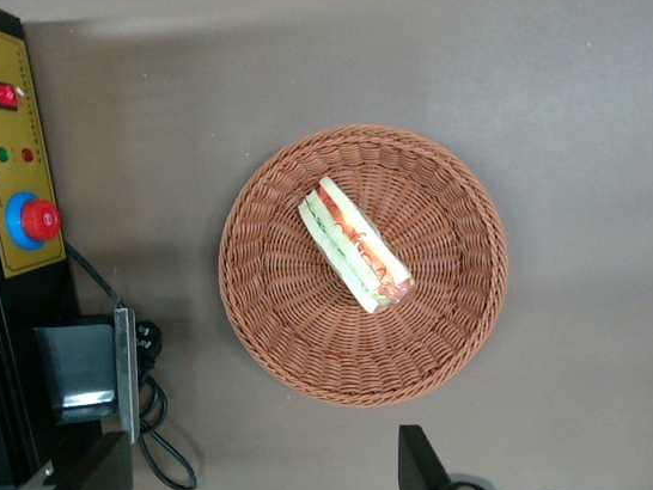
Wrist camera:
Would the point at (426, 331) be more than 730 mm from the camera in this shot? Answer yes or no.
No
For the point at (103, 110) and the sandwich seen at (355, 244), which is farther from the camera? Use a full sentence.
As for the point at (103, 110) and the sandwich seen at (355, 244), the farther away is the point at (103, 110).
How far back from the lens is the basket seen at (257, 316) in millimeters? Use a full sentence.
The basket seen at (257, 316) appears at a camera distance of 497 mm.
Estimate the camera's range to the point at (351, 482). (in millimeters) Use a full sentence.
The distance between the lens and the point at (351, 482) is 554 mm.
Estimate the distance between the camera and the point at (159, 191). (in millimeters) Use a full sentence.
Measured from the camera, the point at (159, 191) is 519 mm away.
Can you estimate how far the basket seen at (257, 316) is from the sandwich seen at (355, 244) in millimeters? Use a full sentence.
Measured in 3D, the distance from the sandwich seen at (355, 244) to the basket seen at (257, 316) is 140 mm.
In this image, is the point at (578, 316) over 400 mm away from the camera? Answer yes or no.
Yes
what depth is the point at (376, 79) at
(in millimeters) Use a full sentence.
From the viewpoint of this photo, the point at (376, 79) is 491 mm away.
